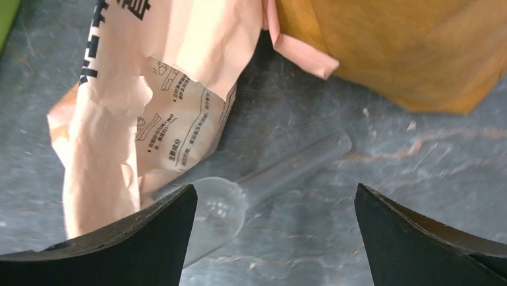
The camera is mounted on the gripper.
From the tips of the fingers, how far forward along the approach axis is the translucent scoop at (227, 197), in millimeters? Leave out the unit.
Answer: 64
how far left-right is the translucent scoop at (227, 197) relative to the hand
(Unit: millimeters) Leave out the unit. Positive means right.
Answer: -46
